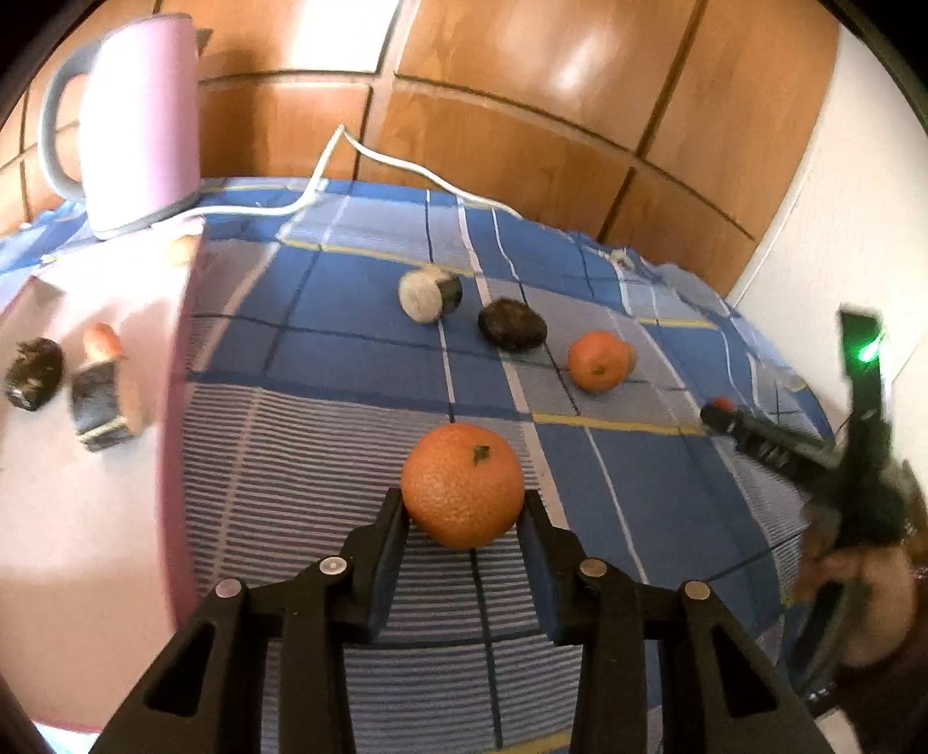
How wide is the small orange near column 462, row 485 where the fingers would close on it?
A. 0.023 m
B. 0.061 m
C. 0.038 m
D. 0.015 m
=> C.
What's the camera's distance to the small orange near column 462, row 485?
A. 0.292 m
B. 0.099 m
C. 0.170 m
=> B.
